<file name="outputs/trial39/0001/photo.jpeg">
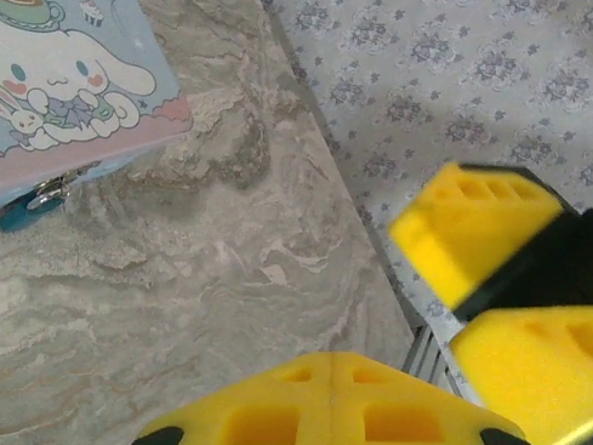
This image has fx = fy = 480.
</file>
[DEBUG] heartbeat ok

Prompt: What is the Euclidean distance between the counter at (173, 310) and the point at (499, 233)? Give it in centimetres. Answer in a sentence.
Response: A straight line from the counter at (173, 310) to the point at (499, 233) would be 24cm long.

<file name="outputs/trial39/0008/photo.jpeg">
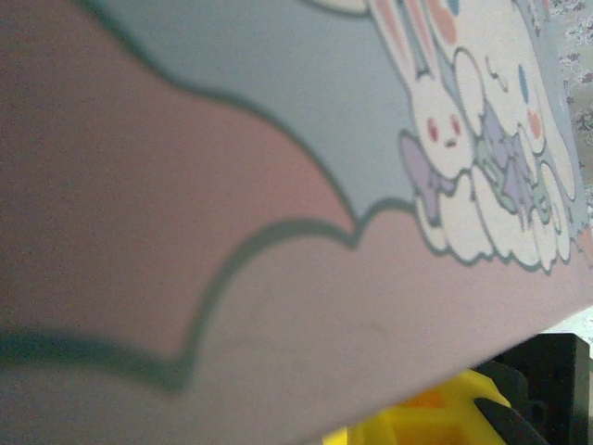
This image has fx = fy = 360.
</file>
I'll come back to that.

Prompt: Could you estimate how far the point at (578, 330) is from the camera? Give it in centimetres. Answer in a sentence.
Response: The point at (578, 330) appears at a camera distance of 54cm.

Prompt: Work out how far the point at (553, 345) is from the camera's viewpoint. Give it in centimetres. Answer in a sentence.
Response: Measured from the camera, the point at (553, 345) is 14cm away.

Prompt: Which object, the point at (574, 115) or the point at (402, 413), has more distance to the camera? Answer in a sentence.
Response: Between the point at (574, 115) and the point at (402, 413), the object deeper in the scene is the point at (574, 115).

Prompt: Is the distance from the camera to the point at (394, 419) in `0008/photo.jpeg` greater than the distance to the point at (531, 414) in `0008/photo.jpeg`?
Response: No

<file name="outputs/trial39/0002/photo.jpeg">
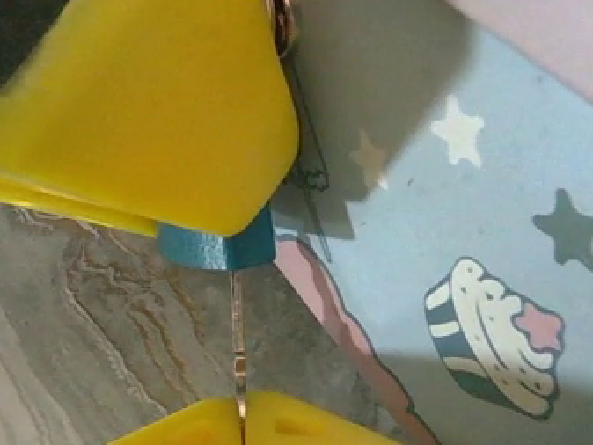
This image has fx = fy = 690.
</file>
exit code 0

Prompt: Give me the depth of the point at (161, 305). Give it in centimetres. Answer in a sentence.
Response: The camera sees the point at (161, 305) at a depth of 15cm.

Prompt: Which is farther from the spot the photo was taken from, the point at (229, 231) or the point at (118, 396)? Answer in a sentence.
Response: Measured from the camera, the farther of the point at (229, 231) and the point at (118, 396) is the point at (118, 396).

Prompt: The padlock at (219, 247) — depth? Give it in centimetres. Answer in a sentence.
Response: The distance from the camera to the padlock at (219, 247) is 9cm.

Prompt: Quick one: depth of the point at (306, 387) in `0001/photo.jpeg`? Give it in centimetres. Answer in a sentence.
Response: Relative to the camera, the point at (306, 387) in `0001/photo.jpeg` sits at a depth of 8cm.

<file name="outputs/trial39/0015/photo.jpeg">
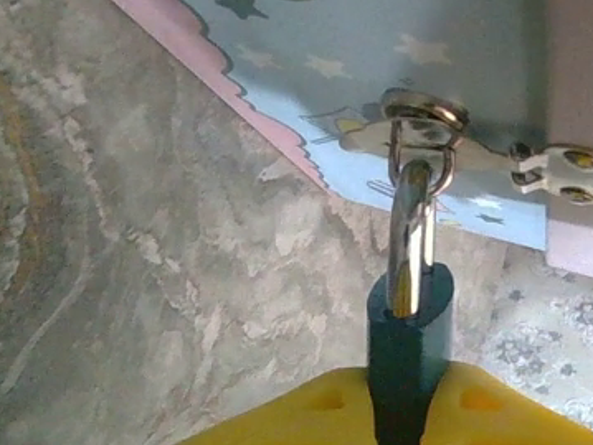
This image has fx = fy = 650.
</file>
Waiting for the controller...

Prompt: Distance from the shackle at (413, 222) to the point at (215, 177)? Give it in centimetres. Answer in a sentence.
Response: The distance of the point at (215, 177) from the shackle at (413, 222) is about 5cm.

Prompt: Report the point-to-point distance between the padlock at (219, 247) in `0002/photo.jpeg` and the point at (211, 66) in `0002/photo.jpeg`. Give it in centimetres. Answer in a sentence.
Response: The distance of the padlock at (219, 247) in `0002/photo.jpeg` from the point at (211, 66) in `0002/photo.jpeg` is about 3cm.

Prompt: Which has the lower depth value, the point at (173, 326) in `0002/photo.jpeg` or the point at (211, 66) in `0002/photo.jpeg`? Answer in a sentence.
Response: Between the point at (173, 326) in `0002/photo.jpeg` and the point at (211, 66) in `0002/photo.jpeg`, the one more in the foreground is the point at (211, 66) in `0002/photo.jpeg`.

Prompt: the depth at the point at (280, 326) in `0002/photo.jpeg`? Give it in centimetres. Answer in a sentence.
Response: Relative to the camera, the point at (280, 326) in `0002/photo.jpeg` sits at a depth of 15cm.

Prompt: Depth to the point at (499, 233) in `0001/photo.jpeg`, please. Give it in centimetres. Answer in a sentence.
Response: Looking through the camera, the point at (499, 233) in `0001/photo.jpeg` is about 16cm away.

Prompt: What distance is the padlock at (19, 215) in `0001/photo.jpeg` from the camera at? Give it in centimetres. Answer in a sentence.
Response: Seen from the camera, the padlock at (19, 215) in `0001/photo.jpeg` lies at a depth of 26cm.

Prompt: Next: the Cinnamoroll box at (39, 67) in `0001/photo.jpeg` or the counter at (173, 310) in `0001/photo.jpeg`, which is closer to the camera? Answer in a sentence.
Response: Between the Cinnamoroll box at (39, 67) in `0001/photo.jpeg` and the counter at (173, 310) in `0001/photo.jpeg`, the lens is nearest to the Cinnamoroll box.

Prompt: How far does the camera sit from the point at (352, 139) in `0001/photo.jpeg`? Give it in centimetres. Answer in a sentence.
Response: Measured from the camera, the point at (352, 139) in `0001/photo.jpeg` is 69cm away.

